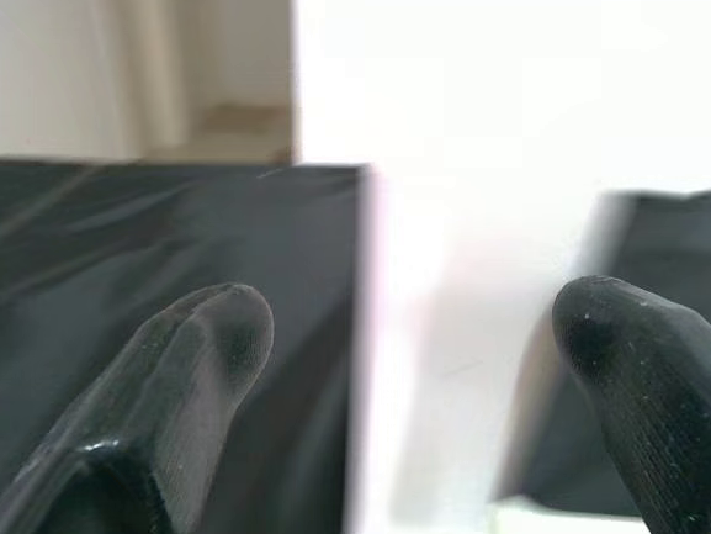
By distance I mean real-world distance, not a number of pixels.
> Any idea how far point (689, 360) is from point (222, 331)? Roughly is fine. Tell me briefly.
I get 3 inches.
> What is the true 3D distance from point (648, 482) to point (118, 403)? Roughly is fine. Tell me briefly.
I get 3 inches.
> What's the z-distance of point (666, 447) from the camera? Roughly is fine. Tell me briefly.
That's 3 inches.
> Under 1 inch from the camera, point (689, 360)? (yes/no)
no
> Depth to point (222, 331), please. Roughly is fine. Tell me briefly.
The camera is 3 inches from point (222, 331).
